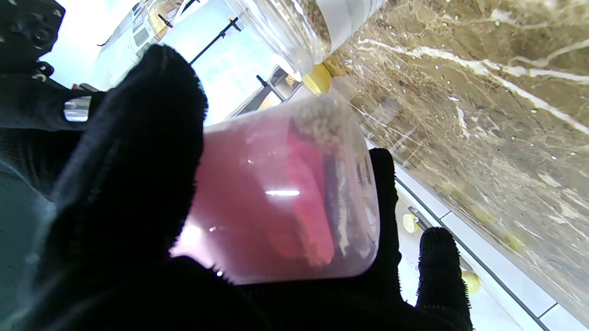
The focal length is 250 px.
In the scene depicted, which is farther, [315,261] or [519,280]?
[519,280]

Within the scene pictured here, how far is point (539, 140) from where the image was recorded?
0.527 feet

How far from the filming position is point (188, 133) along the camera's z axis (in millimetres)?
68

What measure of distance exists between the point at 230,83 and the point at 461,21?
191.4 cm

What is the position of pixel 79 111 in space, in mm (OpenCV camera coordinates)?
(-108, -29, 123)

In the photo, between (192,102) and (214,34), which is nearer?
(192,102)

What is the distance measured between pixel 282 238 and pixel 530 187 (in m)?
0.238

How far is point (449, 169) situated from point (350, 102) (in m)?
0.221

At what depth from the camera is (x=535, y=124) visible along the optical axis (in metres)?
0.154

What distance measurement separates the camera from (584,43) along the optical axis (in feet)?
0.325

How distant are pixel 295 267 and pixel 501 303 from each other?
608 millimetres

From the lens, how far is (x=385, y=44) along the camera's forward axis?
22.7cm

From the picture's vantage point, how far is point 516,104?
15.5 cm

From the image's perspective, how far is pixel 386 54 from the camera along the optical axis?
0.242 metres

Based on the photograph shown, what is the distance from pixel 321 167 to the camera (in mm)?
76

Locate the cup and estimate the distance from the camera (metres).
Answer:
(280, 198), 0.078 metres

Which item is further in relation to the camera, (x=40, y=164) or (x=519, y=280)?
(x=519, y=280)

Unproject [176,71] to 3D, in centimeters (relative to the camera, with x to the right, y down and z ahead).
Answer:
(-3.3, -2.7, 6.8)
